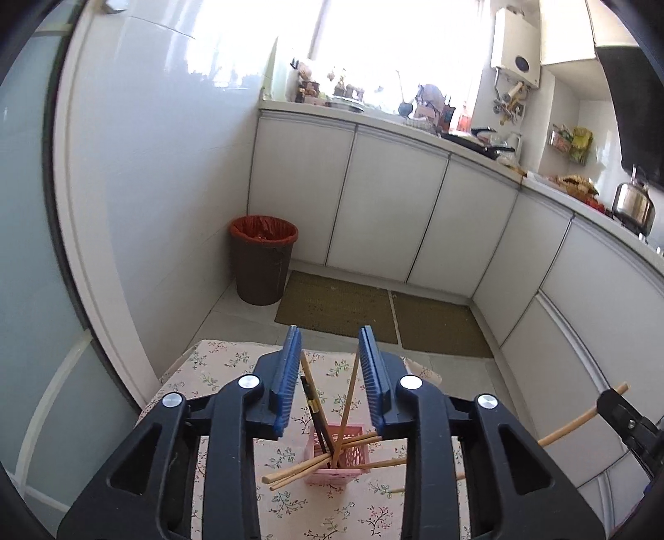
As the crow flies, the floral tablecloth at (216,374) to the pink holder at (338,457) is 27.1 cm.
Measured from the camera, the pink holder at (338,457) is 28.8 cm away.
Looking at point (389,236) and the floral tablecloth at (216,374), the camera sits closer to the floral tablecloth at (216,374).
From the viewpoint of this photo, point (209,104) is 52.0 cm away.
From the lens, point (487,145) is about 94.1 cm away.
